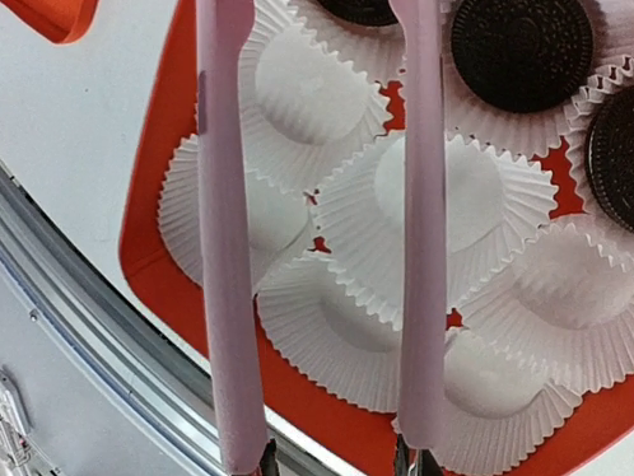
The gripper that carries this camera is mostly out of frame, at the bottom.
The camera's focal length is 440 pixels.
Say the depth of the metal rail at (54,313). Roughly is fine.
The metal rail at (54,313) sits about 314 mm away.
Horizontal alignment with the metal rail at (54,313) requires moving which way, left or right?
Easy: left.
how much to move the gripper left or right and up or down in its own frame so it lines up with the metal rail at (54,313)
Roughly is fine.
The alignment correction needed for the metal rail at (54,313) in the tool frame is 237 mm to the left and 110 mm down.
